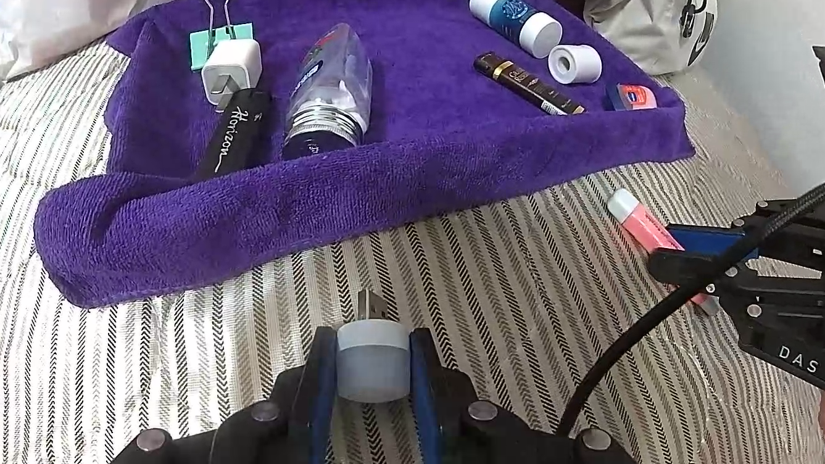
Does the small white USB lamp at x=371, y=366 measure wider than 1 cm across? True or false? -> True
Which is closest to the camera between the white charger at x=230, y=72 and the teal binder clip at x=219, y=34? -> The white charger
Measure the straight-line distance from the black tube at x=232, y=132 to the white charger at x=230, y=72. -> 4.1 cm
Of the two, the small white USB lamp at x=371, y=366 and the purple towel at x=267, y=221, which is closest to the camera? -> The small white USB lamp
